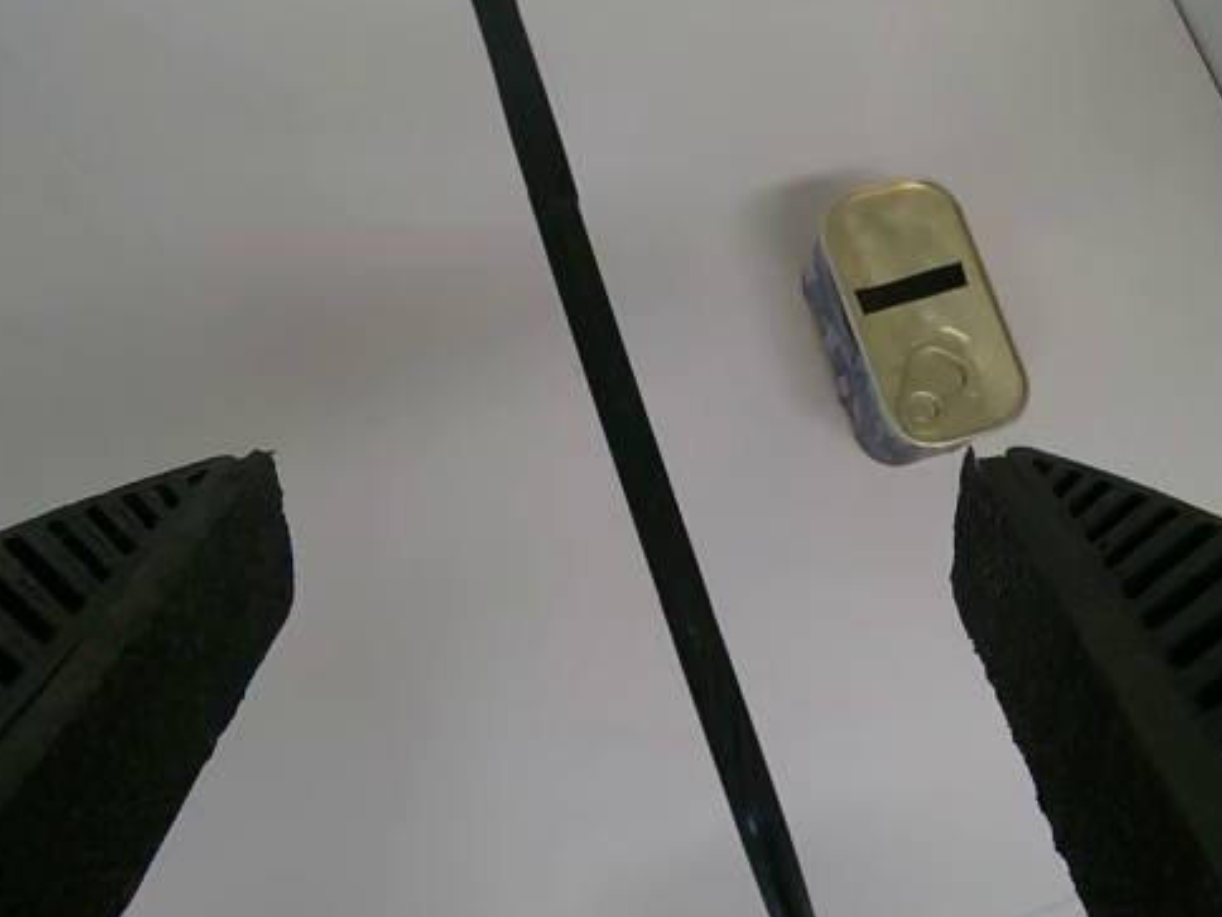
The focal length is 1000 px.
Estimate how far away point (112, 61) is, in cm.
40.5
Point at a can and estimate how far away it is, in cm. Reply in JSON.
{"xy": [927, 367], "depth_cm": 35.6}
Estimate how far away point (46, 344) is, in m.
0.372
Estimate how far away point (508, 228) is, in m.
0.402
